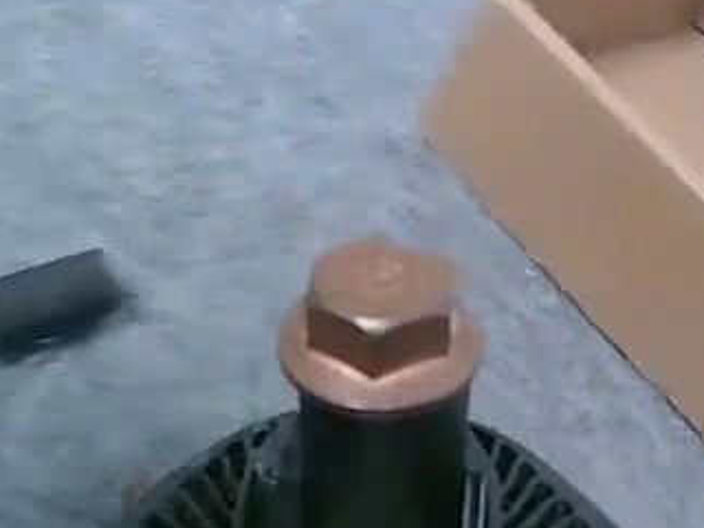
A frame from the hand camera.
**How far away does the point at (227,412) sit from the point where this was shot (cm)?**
26.6 cm

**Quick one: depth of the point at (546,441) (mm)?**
290 mm

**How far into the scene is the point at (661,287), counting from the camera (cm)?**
29.2 cm

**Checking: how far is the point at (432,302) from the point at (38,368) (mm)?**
176 mm

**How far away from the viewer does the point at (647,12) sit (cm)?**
41.4 cm

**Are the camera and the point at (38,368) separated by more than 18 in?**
no

